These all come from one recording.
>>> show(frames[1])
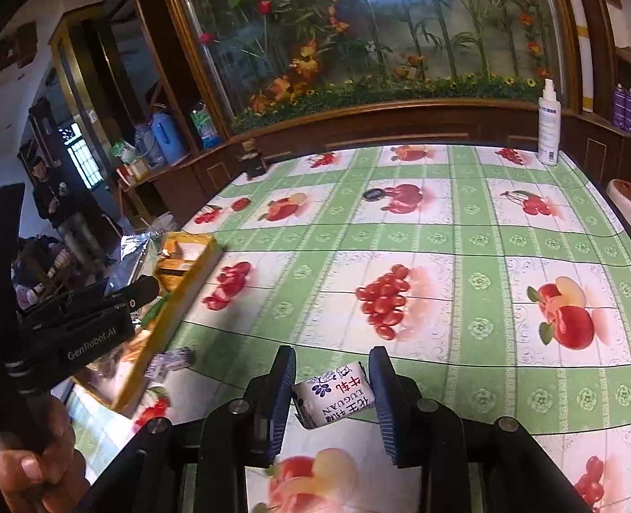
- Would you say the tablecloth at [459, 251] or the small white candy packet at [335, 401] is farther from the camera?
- the tablecloth
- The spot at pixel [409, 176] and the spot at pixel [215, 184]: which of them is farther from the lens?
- the spot at pixel [215, 184]
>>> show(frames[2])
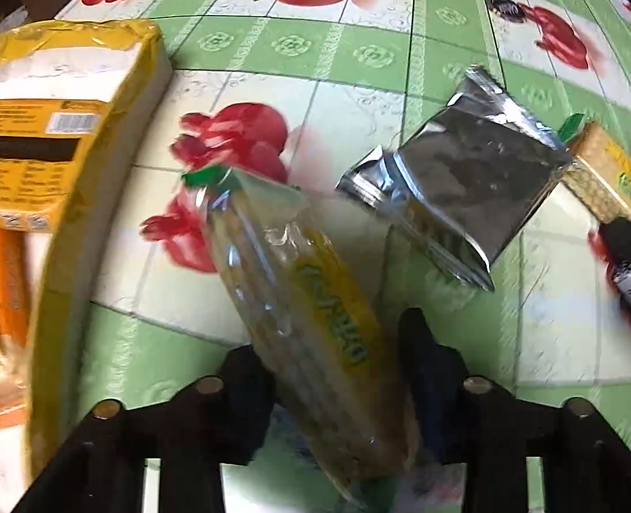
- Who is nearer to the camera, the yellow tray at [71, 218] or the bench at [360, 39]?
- the yellow tray
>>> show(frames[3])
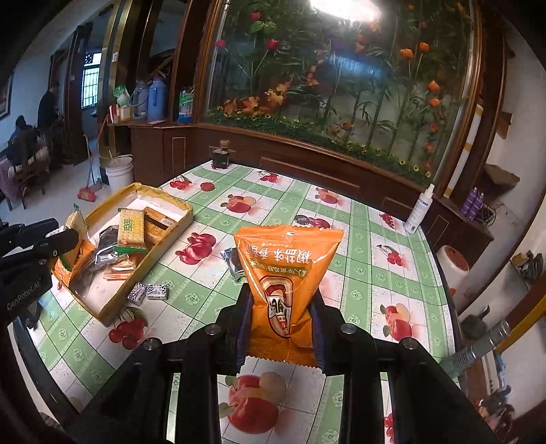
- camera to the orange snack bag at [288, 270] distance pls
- 100 millimeters
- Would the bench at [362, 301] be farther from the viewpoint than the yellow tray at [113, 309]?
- yes
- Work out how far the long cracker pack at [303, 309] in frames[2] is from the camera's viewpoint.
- 93 millimeters
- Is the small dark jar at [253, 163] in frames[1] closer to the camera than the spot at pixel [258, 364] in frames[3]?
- no
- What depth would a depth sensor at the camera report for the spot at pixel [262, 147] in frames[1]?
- 1384 millimeters
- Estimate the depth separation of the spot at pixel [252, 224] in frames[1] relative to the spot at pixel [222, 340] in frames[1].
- 188 millimeters
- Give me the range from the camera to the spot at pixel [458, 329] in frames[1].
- 214 millimeters
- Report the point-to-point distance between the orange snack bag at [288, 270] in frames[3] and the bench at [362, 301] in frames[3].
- 304 millimeters
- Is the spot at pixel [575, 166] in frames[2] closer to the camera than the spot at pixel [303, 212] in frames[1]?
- yes
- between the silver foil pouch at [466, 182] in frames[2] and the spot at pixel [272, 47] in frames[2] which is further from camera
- the spot at pixel [272, 47] in frames[2]
